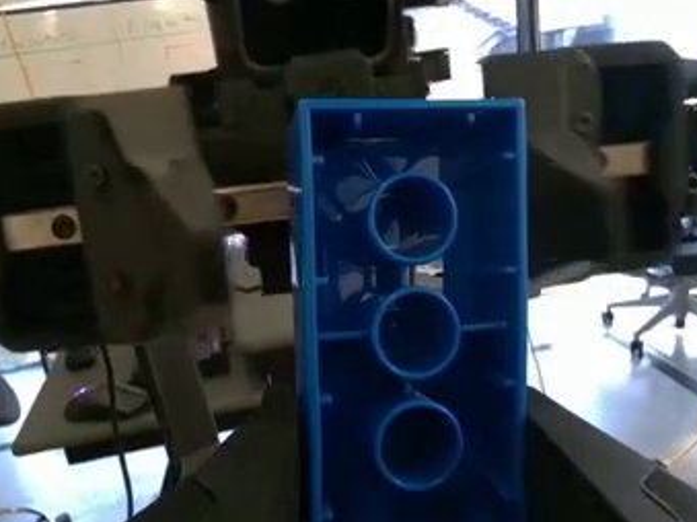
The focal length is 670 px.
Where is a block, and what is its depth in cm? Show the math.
Pixel: (414, 323)
Opposite edges: (297, 337), (527, 337)
Size in the image = 527 − 297 = 230 px
Actual size ≈ 3.2 cm
Depth = focal length × actual size ÷ size in the image = 670 × 3.2 ÷ 230 = 9.3 cm
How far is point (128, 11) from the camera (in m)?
3.086
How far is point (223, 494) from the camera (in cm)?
7.0
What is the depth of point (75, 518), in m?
2.127
